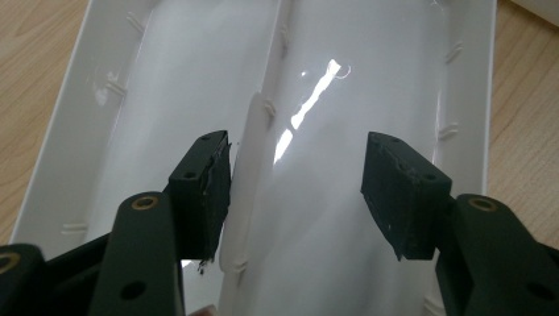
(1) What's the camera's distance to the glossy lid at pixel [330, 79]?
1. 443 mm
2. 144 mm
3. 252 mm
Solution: 2. 144 mm
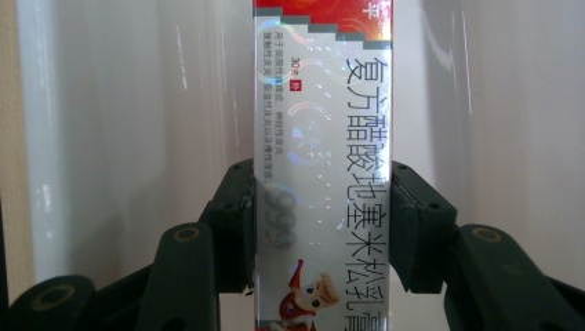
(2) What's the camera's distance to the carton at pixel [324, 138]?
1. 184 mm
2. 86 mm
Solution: 2. 86 mm
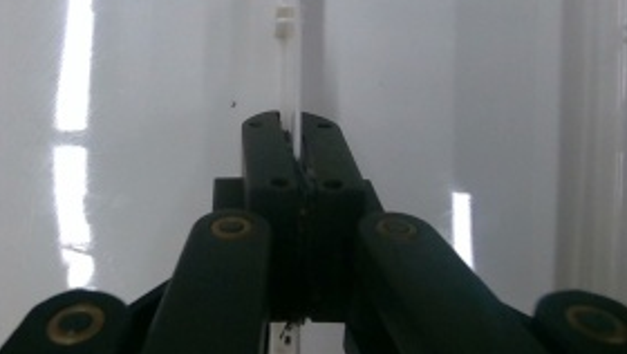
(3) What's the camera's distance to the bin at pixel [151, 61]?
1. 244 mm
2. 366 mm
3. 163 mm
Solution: 3. 163 mm
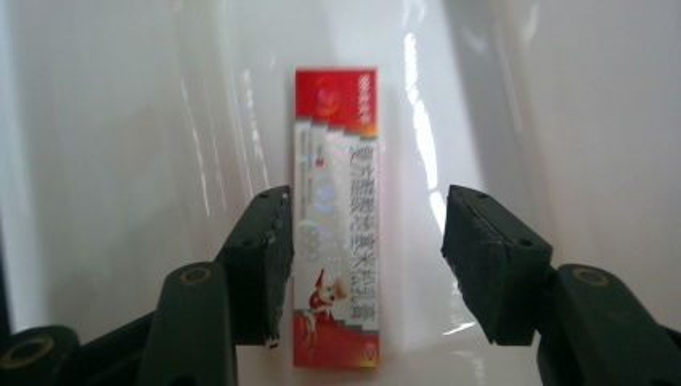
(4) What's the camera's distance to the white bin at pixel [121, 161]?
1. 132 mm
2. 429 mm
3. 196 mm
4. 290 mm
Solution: 3. 196 mm
